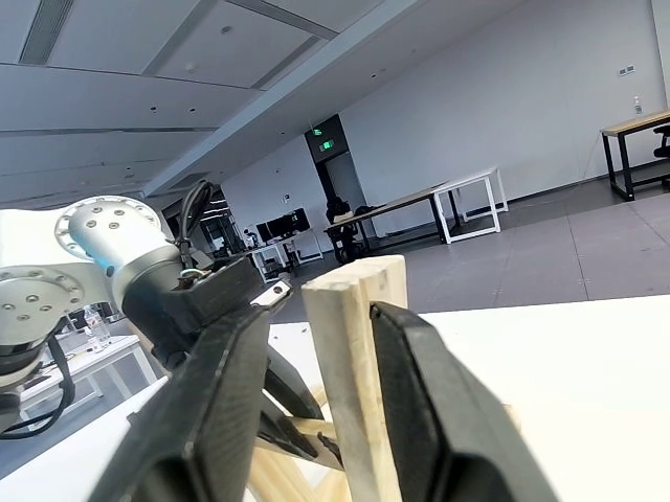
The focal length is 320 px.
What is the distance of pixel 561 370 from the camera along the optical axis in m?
0.325

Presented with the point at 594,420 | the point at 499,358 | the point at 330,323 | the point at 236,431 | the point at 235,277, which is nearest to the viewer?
the point at 236,431

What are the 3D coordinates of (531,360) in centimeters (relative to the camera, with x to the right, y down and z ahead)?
(22.4, 9.4, 35.5)

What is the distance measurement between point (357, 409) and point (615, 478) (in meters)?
0.230

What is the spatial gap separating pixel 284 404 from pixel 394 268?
0.121 metres

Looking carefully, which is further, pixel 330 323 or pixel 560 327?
pixel 560 327

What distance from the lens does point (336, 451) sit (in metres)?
0.167

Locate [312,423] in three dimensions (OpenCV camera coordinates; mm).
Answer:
(-10, 83, 181)

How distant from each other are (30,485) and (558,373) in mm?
815

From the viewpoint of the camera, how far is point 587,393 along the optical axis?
0.290 meters

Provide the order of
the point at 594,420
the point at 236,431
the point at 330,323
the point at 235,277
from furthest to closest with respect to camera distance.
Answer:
the point at 594,420
the point at 235,277
the point at 330,323
the point at 236,431

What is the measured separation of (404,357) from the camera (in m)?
0.070

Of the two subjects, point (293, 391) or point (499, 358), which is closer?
point (293, 391)

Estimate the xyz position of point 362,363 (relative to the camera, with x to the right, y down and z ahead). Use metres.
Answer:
(0.012, 0.032, 0.116)

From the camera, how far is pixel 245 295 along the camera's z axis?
6.71 inches

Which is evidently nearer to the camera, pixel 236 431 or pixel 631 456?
pixel 236 431

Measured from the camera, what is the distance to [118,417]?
644mm

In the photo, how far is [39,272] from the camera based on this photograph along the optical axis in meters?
0.184

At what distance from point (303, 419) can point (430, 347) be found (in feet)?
0.451

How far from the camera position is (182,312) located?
158 mm

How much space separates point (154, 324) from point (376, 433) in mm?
139

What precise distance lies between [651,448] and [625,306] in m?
0.201

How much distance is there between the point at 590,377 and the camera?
0.304 metres
